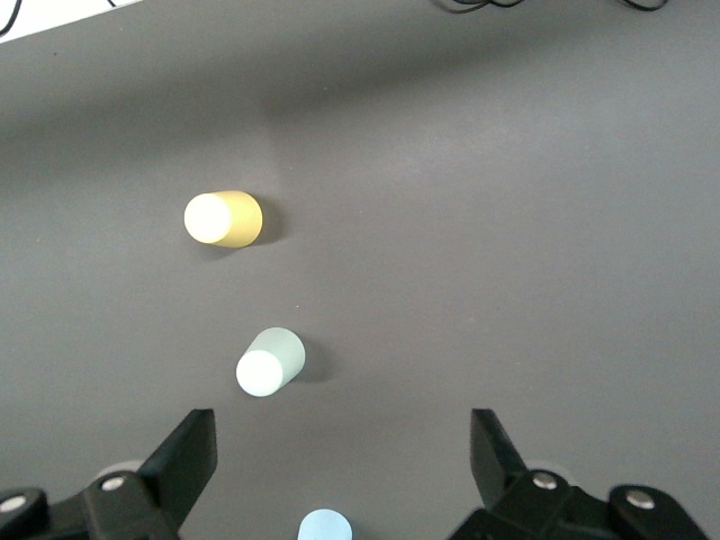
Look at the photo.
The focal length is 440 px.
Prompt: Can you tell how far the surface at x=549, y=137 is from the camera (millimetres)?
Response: 552

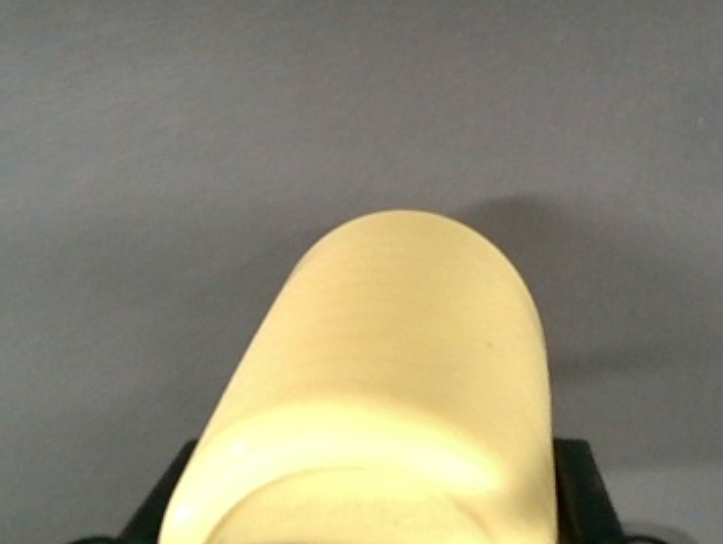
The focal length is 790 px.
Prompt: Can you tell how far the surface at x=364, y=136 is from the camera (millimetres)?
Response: 224

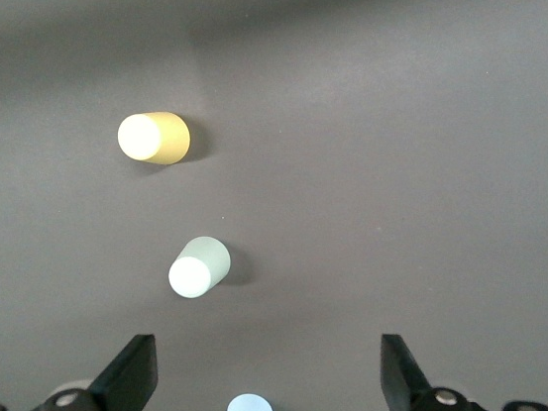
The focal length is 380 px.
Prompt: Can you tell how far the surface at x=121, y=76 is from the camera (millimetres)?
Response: 563

